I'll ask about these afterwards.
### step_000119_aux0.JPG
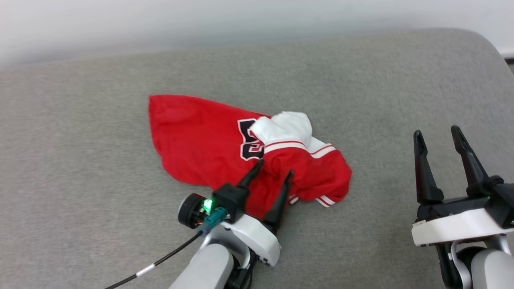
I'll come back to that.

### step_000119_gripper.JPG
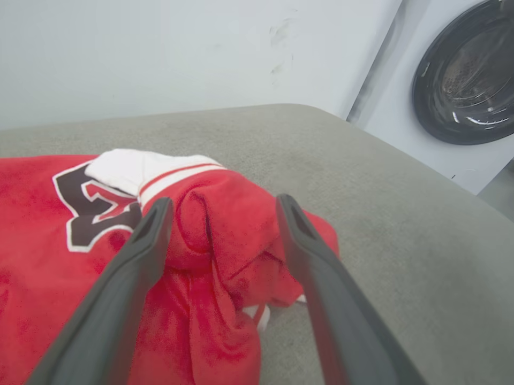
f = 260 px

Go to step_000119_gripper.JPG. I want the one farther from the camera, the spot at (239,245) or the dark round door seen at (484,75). the dark round door seen at (484,75)
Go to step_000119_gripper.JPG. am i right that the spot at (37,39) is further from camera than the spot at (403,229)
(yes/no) yes
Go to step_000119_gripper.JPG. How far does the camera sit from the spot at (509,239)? 336 mm
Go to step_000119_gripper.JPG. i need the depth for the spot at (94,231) 141 mm
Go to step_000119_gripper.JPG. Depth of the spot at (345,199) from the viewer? 303 mm
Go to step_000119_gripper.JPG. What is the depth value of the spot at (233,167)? 291 mm
